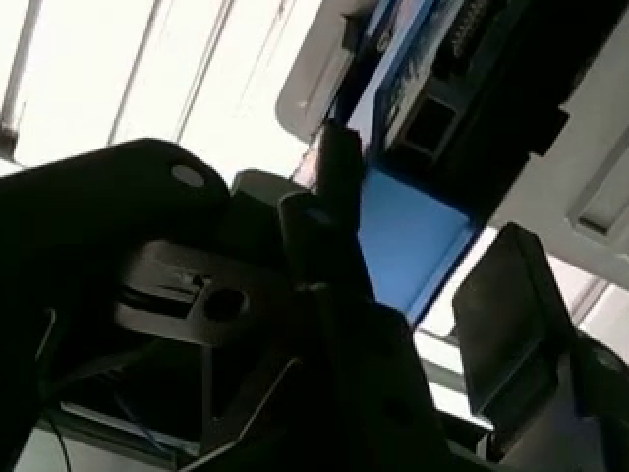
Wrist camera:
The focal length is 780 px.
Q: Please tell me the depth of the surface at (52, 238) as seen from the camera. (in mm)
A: The surface at (52, 238) sits about 89 millimeters away.
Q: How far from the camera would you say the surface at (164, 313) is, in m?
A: Approximately 0.105 meters.
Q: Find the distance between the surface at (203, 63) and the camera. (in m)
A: That's 0.283 meters.
